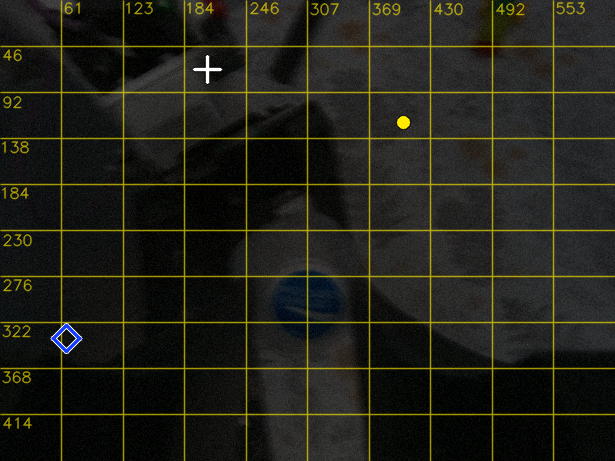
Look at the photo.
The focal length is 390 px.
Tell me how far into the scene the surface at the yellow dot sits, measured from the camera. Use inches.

21.5 inches.

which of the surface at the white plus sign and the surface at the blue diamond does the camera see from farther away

The surface at the blue diamond.

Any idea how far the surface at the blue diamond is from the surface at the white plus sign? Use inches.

19.8 inches.

